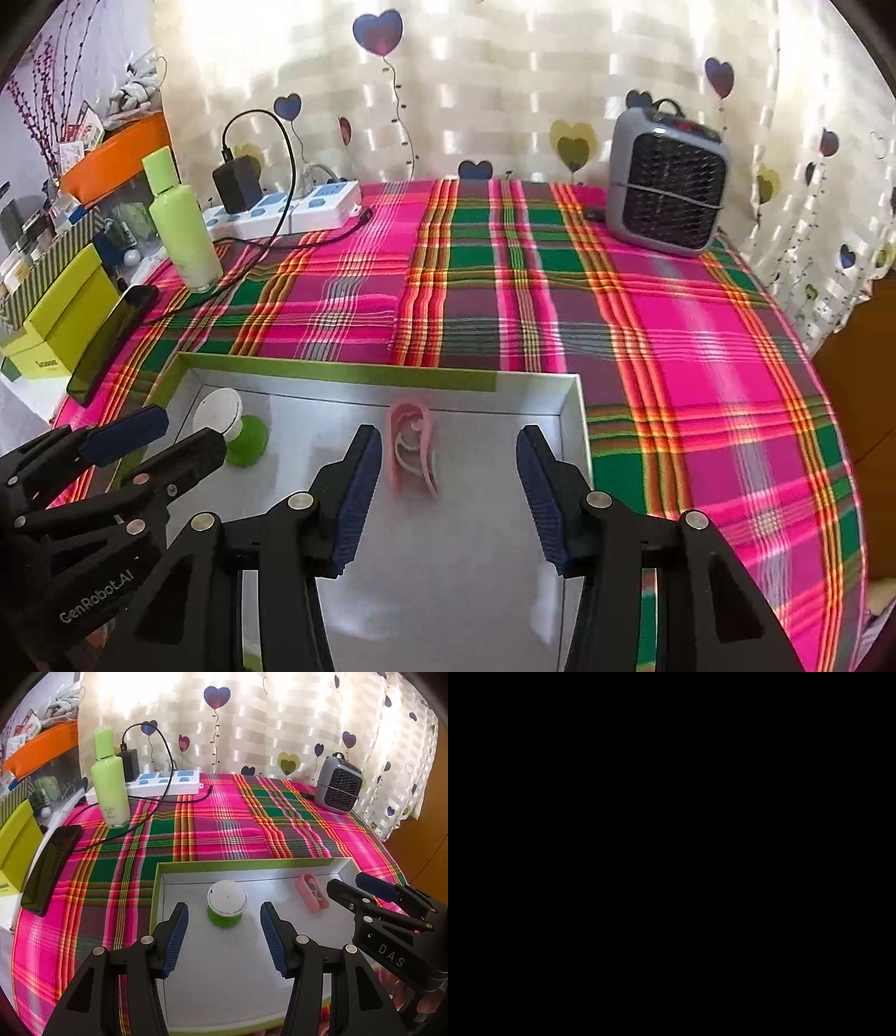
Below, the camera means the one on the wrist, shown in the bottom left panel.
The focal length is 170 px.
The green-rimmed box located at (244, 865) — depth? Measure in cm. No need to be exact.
17 centimeters
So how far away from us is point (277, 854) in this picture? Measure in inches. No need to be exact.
9 inches
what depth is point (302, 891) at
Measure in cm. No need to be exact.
18 centimeters
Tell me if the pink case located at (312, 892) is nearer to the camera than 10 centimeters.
no
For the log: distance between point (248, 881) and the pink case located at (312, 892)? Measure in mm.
75 millimeters
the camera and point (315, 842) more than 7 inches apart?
yes
